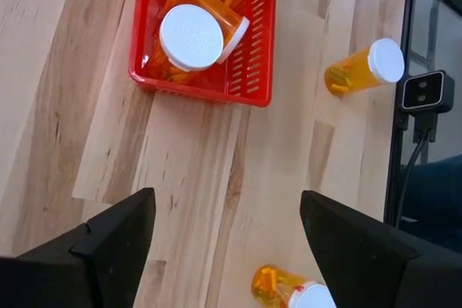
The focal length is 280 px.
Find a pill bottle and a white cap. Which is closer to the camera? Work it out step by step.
Pill bottle: at (371, 68), depth ≈ 27.2 cm
White cap: at (191, 33), depth ≈ 19.0 cm
Compare the depths: 19.0 < 27.2
Closer: white cap
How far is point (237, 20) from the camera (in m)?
0.232
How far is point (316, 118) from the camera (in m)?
0.319
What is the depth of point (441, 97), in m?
0.327
